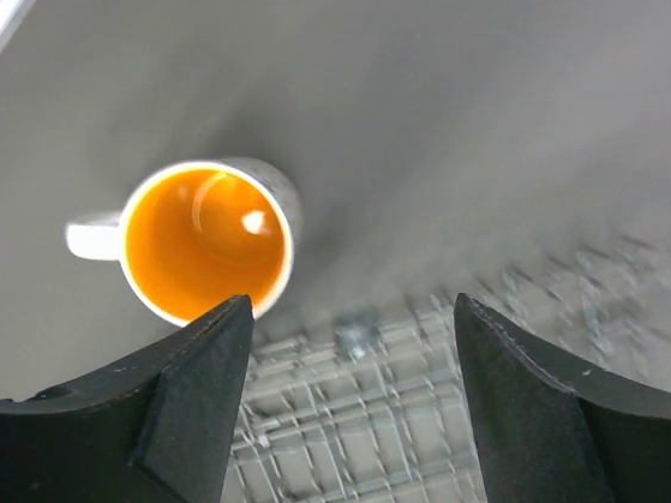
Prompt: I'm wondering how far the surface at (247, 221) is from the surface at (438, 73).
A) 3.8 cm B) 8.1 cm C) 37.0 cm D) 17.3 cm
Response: D

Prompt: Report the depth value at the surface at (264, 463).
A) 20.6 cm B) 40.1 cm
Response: B

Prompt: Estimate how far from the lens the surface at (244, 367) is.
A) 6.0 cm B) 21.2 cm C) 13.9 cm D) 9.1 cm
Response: C

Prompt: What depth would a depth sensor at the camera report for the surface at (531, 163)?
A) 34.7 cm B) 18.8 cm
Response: A

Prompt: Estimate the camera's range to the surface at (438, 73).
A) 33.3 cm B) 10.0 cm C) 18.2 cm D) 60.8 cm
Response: A

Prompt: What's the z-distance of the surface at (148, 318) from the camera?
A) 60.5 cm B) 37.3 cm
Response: B

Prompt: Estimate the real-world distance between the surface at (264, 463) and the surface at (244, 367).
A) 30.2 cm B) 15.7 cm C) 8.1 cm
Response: A

